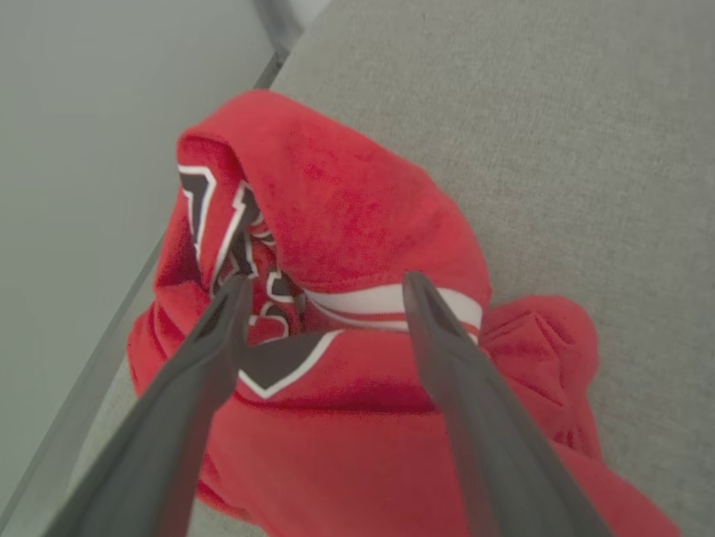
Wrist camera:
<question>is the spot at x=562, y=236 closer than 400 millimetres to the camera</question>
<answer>yep</answer>
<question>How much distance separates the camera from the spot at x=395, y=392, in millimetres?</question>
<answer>about 125 millimetres</answer>
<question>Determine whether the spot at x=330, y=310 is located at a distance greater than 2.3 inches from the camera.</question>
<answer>yep</answer>
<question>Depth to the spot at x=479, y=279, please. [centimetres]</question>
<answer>about 15.9 centimetres</answer>
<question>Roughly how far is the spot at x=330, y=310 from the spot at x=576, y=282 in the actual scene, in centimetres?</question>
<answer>about 12.3 centimetres</answer>
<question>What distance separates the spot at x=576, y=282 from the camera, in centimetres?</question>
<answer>about 18.5 centimetres</answer>
